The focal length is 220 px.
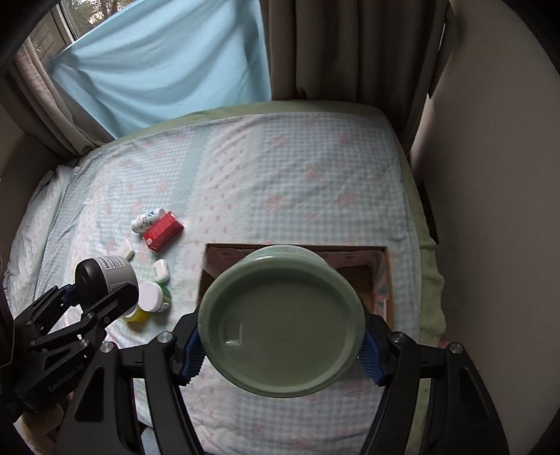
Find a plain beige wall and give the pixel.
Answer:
(490, 175)

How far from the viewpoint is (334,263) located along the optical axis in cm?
39.1

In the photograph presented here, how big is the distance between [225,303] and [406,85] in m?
0.811

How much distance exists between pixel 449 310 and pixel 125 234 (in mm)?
1015

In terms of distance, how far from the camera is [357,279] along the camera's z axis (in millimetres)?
403

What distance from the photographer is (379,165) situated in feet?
1.647

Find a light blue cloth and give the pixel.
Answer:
(167, 69)

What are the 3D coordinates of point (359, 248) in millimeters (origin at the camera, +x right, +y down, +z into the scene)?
(130, 15, 336)

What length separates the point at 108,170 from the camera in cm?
66.0

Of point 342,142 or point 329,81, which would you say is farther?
point 329,81

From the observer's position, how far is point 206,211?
1.697 ft

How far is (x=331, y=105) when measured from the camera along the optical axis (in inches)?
24.29

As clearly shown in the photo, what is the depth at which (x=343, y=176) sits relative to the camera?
0.501 metres

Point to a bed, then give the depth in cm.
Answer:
(297,181), 51.0 cm

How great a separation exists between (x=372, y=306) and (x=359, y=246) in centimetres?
13.7

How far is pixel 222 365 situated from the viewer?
0.261 ft

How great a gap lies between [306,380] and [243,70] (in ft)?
3.398

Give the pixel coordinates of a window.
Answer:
(80, 17)

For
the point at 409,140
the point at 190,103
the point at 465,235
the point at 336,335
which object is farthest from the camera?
the point at 190,103

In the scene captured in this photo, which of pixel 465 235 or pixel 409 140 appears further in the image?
pixel 409 140

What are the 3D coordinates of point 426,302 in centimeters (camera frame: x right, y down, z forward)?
(31.5, 13.7, 37.3)
